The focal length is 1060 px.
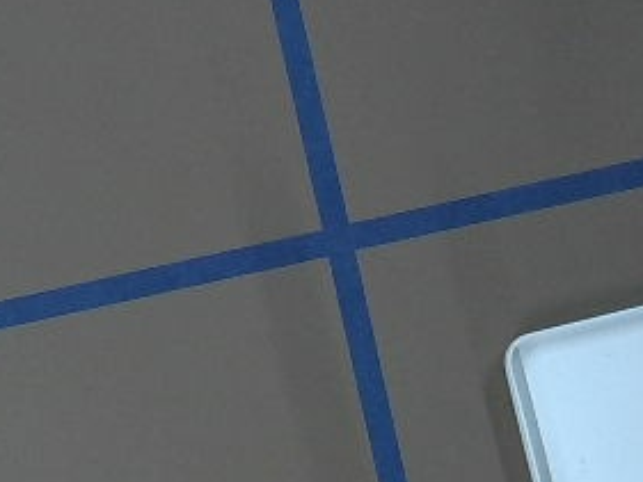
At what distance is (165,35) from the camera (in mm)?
392

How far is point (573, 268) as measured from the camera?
0.390 metres

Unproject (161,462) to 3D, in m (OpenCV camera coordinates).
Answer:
(-0.058, 0.080, 0.375)

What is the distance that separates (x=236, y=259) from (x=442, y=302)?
0.249 ft

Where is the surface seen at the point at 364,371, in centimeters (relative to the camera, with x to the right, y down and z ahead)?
(1.6, 4.7, 38.2)

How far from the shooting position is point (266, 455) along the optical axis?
14.85 inches

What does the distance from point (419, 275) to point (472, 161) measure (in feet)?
0.149

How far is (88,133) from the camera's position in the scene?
0.387 metres

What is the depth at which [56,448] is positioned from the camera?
374 millimetres

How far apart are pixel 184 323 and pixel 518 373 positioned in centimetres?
12.1

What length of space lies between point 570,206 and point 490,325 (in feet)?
0.170

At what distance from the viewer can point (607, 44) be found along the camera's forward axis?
0.399 metres

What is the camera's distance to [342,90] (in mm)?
393

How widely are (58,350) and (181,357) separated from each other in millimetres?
45

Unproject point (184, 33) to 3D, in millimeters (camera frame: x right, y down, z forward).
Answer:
(-50, -75, 392)

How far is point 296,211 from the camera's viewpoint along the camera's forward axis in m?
0.387

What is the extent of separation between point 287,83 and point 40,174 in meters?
0.095

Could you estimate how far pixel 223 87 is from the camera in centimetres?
39.1
